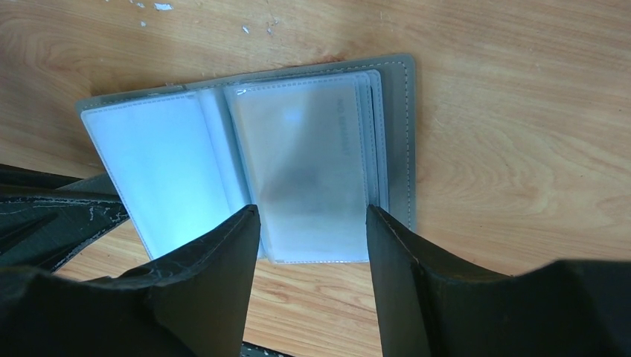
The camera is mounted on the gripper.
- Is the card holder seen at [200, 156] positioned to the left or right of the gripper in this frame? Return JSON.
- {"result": "left"}
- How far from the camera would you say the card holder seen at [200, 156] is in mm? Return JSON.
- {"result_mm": 151}
